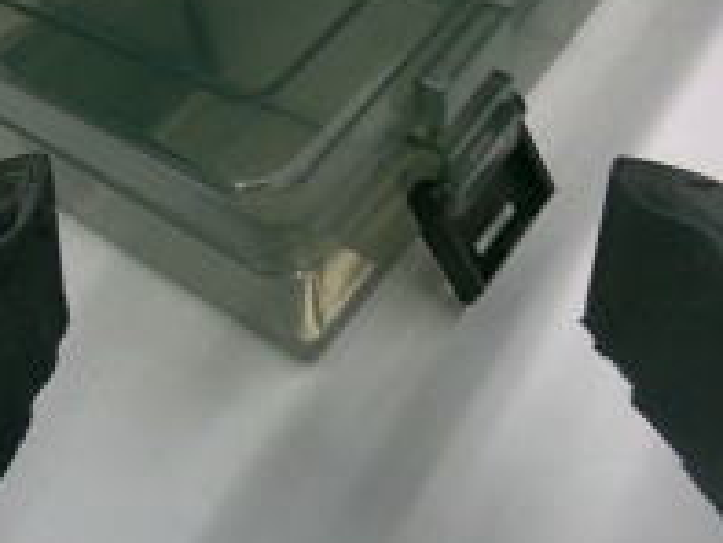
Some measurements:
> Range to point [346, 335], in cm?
Approximately 14.3 cm
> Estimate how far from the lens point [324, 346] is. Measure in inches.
Approximately 5.5 in
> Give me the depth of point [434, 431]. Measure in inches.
Approximately 5.2 in
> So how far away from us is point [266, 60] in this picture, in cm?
Approximately 11.6 cm
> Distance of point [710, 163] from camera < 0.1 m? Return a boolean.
False
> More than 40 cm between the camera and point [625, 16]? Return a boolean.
False
